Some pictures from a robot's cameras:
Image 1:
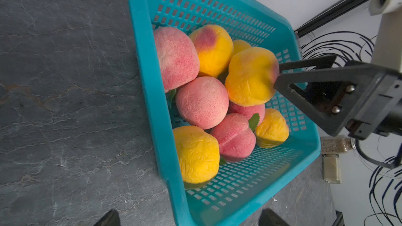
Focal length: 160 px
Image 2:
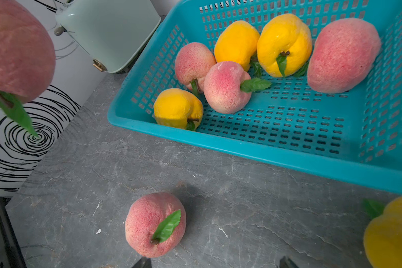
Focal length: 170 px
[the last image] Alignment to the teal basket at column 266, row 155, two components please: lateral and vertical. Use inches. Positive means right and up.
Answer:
+1.5, +1.0
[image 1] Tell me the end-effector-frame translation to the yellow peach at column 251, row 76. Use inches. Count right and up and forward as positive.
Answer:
+3.2, +1.9, +6.0
